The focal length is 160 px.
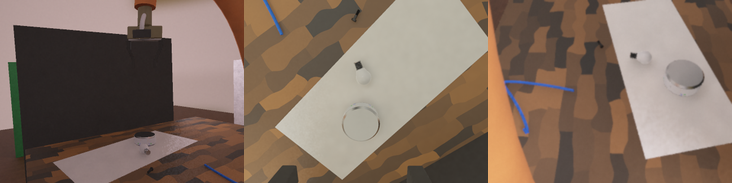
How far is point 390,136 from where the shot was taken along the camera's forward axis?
0.41 meters

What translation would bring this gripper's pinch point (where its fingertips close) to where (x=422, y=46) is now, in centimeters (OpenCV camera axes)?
(13.2, -14.7, 26.4)

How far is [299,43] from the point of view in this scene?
350mm

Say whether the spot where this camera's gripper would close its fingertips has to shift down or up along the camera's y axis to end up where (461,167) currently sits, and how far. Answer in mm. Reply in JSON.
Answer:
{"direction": "down", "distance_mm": 230}

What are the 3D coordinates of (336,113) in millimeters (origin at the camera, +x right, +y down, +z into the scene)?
(-70, 53, 392)

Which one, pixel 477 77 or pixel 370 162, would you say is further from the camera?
pixel 370 162

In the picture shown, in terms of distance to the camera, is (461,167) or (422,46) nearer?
(422,46)

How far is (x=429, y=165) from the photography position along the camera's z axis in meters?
0.69

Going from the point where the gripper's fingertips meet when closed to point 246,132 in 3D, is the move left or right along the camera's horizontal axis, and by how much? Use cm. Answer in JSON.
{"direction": "left", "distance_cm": 28.0}

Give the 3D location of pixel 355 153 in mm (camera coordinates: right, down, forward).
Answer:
(-26, 157, 420)

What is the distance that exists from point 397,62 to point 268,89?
0.972ft

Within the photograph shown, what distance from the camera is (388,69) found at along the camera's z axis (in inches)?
14.55

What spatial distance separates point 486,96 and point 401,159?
259 mm

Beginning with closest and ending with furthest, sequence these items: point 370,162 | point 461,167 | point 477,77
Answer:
1. point 477,77
2. point 370,162
3. point 461,167

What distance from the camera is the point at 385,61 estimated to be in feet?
1.20

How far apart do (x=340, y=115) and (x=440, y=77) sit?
0.818ft

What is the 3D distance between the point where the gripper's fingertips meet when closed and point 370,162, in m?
0.36

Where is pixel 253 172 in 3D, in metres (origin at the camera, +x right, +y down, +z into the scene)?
(-0.289, 0.208, 0.425)

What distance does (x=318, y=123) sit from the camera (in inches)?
15.60

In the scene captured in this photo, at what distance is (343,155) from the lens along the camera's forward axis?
1.379 feet

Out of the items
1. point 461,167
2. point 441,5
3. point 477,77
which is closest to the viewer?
point 441,5

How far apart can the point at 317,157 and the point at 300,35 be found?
0.965 feet

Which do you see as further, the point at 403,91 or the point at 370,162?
the point at 370,162

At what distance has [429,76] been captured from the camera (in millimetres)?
377

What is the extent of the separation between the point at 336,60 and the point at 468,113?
1.118 feet

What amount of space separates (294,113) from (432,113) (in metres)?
0.33

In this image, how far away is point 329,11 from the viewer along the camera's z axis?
1.106 ft
